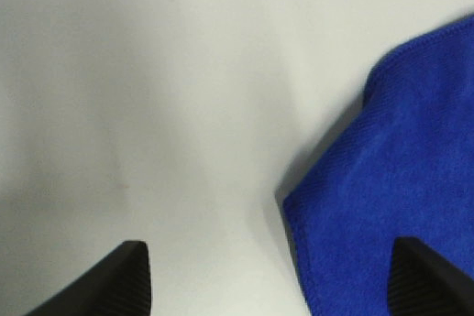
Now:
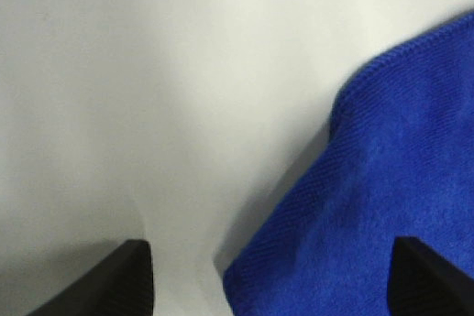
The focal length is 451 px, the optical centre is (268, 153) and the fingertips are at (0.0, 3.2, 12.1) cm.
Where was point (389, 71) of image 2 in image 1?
[410, 56]
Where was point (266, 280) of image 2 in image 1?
[316, 206]
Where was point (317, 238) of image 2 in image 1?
[353, 180]
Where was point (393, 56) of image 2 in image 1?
[414, 44]
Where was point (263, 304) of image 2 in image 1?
[312, 226]
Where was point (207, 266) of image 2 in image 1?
[269, 198]
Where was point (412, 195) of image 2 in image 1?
[424, 156]
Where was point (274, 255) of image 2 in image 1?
[322, 187]
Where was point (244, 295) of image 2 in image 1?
[299, 216]
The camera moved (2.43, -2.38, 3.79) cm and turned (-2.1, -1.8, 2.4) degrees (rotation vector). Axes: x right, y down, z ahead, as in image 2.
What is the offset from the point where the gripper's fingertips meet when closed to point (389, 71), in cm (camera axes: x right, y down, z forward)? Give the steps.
Same point in image 1: (410, 56)
Lens distortion: small
Corrected for the turn = (410, 56) rotated by (2.1, 1.8, -2.4) degrees = (422, 31)
Disparity in y = 31 - 71 = -40 px
Pixels from centre = 31 - 153 = -122 px
Depth = (focal length * move down - pixels from centre * move ahead) / disparity = (451 * (-2.38) - (-122) * 3.79) / (-40) = (-1073.38 - (-462.38)) / (-40) = -611 / (-40) = 15.3 cm
Right of the camera = (x - centre x) * depth / focal length = (389 - 268) * 15.3 / 451 = 4.1 cm
Down from the camera = (y - centre y) * depth / focal length = (71 - 153) * 15.3 / 451 = -2.8 cm
From the fingertips = (right, down, depth) - fingertips = (4.1, -2.8, 15.3) - (0.0, 3.2, 12.1) = (4.1, -6.0, 3.2) cm
Between the fingers? no
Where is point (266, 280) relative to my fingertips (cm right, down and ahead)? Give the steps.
Same point in image 1: (316, 206)
Lens distortion: small
Corrected for the turn = (316, 206) rotated by (2.1, 1.8, -2.4) degrees = (332, 187)
Disparity in y = 187 - 280 = -93 px
Pixels from centre = 187 - 153 = 34 px
Depth = (focal length * move down - pixels from centre * move ahead) / disparity = (451 * (-2.38) - 34 * 3.79) / (-93) = (-1073.38 - 128.86) / (-93) = -1202.24 / (-93) = 12.9 cm
Right of the camera = (x - centre x) * depth / focal length = (266 - 268) * 12.9 / 451 = -0.1 cm
Down from the camera = (y - centre y) * depth / focal length = (280 - 153) * 12.9 / 451 = 3.6 cm
From the fingertips = (right, down, depth) - fingertips = (-0.1, 3.6, 12.9) - (0.0, 3.2, 12.1) = (-0.1, 0.4, 0.8) cm
Between the fingers? maybe
